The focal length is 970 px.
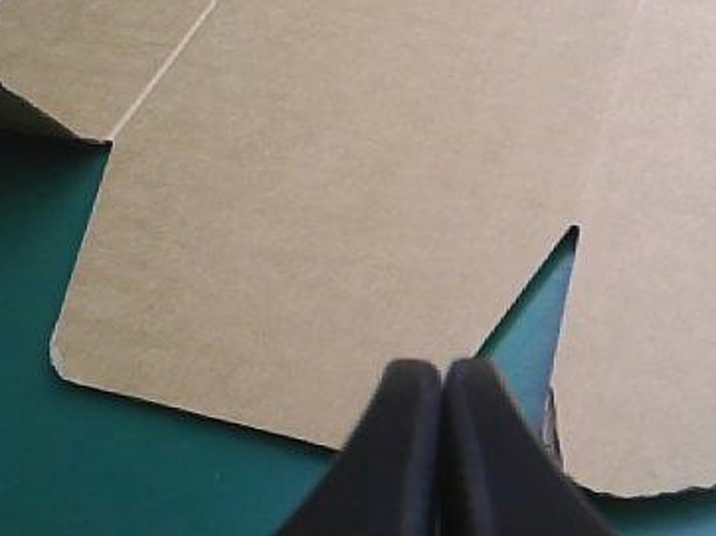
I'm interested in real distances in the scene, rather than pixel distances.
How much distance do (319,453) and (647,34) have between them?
0.22m

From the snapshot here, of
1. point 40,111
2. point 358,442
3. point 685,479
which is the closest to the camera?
point 358,442

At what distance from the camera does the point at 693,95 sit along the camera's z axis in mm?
363

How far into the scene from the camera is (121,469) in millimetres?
295

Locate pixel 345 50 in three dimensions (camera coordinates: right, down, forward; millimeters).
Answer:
(-6, -89, 395)

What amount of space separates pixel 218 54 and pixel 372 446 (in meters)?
0.33

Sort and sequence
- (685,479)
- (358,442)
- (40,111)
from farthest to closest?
(40,111) → (685,479) → (358,442)

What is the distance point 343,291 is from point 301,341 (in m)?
0.02

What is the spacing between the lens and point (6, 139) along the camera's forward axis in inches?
15.07

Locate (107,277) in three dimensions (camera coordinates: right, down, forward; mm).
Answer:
(-83, 3, 335)

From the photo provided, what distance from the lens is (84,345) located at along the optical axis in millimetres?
320

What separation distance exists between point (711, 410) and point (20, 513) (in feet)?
0.65

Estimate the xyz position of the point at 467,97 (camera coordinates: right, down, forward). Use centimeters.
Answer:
(4.2, -6.6, 37.2)

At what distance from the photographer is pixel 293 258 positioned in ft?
1.09

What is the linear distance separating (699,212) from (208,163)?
176 millimetres

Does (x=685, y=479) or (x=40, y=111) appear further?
(x=40, y=111)

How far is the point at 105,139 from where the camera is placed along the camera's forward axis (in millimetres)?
375

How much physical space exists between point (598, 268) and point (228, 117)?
0.15 metres

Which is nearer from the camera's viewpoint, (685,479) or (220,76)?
(685,479)

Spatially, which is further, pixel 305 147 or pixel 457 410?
pixel 305 147

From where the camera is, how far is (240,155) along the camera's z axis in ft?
1.20

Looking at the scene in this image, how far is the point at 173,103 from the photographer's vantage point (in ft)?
1.26

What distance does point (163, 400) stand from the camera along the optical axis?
30.6 centimetres
